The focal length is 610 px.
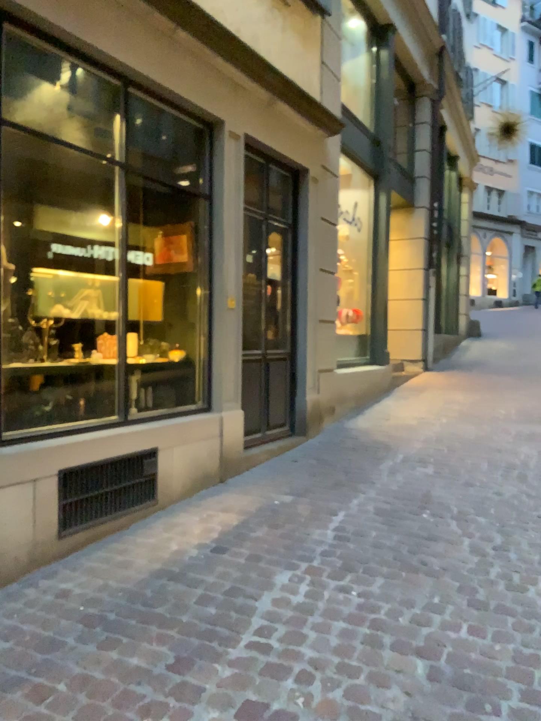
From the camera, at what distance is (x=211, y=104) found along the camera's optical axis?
4.03 metres

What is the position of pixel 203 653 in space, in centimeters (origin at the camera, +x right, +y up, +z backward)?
(-24, -108, -218)

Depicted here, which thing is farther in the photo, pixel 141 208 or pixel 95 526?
pixel 141 208

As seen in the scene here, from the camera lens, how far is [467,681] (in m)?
2.02

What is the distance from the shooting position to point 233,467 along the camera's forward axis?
4398mm

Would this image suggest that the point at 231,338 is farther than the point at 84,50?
Yes

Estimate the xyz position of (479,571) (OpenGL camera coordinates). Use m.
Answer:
(0.97, -1.01, -2.79)

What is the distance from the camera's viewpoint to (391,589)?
2637 mm

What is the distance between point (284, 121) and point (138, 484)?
3.07 metres

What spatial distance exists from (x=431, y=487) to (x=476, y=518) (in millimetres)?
548

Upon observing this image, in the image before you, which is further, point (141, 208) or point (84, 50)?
point (141, 208)

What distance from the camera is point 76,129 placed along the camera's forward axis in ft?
10.8

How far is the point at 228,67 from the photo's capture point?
4129 mm

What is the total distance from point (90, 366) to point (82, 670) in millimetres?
1920

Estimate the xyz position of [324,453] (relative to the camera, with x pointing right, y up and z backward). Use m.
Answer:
(0.43, -0.80, -4.82)

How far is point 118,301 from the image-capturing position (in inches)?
139

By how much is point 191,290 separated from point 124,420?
4.03ft

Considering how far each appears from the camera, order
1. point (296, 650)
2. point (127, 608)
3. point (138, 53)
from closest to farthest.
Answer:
point (296, 650) < point (127, 608) < point (138, 53)

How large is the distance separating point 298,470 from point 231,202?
1.98 meters

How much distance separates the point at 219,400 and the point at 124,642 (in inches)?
85.3

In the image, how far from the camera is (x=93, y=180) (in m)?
3.53

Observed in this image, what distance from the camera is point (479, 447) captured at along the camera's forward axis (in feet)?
16.0

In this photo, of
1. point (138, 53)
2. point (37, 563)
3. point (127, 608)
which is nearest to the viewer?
point (127, 608)
